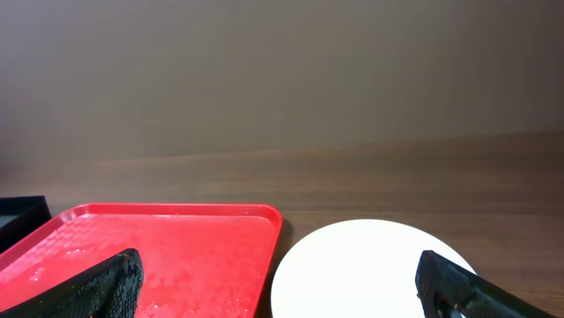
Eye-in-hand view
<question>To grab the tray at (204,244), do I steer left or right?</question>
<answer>left</answer>
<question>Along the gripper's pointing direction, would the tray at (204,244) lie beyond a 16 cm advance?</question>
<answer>yes</answer>
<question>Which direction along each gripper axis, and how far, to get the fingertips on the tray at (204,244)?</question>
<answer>left by 10.2 cm, down by 19.3 cm, forward by 22.8 cm</answer>
